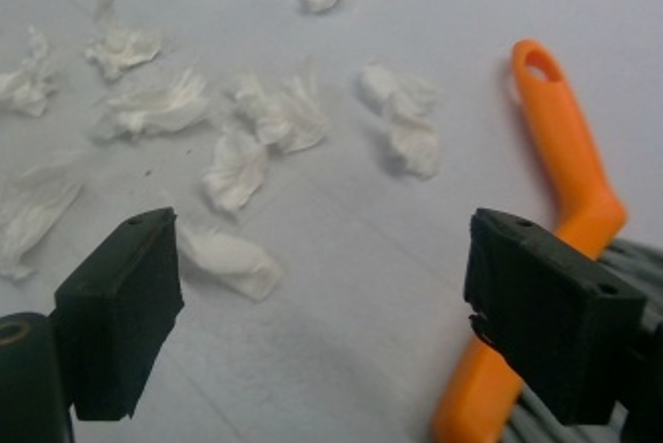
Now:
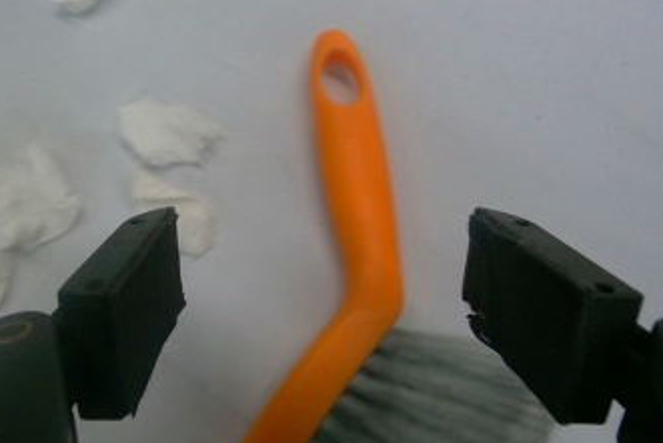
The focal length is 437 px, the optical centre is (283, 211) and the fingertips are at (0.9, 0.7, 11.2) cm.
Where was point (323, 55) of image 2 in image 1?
[525, 53]
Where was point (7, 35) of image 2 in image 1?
[260, 17]
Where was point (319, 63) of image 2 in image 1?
[522, 57]
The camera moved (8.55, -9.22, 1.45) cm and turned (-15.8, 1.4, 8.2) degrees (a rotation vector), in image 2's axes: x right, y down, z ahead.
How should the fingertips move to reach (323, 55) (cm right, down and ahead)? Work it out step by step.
Match in image 1: (525, 53)
Lens distortion: small
Corrected for the turn = (525, 53) rotated by (15.8, -1.4, -8.2) degrees = (513, -139)
Shift in y = -139 - 55 = -194 px
Pixels from centre = -139 - 211 = -350 px
Depth = (focal length * move down - pixels from centre * move ahead) / shift = (437 * (-9.22) - (-350) * 1.45) / (-194) = (-4029.14 - (-507.5)) / (-194) = -3521.64 / (-194) = 18.2 cm
Right of the camera = (x - centre x) * depth / focal length = (323 - 283) * 18.2 / 437 = 1.7 cm
Down from the camera = (y - centre y) * depth / focal length = (55 - 211) * 18.2 / 437 = -6.5 cm
From the fingertips = (right, down, depth) - fingertips = (1.7, -6.5, 18.2) - (0.9, 0.7, 11.2) = (0.8, -7.2, 7.0) cm
If I closed now, would that point be between the fingertips? no
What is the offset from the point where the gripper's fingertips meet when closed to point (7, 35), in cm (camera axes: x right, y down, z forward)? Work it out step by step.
Match in image 1: (260, 17)
Lens distortion: small
Corrected for the turn = (260, 17) rotated by (15.8, -1.4, -8.2) degrees = (202, -145)
Shift in x = 202 - 7 = 195 px
Pixels from centre = 202 - 283 = -81 px
Depth = (focal length * move right - pixels from centre * move ahead) / shift = (437 * 8.55 - (-81) * 1.45) / 195 = (3736.35 - (-117.45)) / 195 = 3853.8 / 195 = 19.8 cm
Right of the camera ≈ -12.7 cm
Down from the camera ≈ -8.1 cm
From the fingertips = (right, down, depth) - fingertips = (-12.7, -8.1, 19.8) - (0.9, 0.7, 11.2) = (-13.6, -8.8, 8.6) cm
If I closed now, would that point be between the fingertips? no
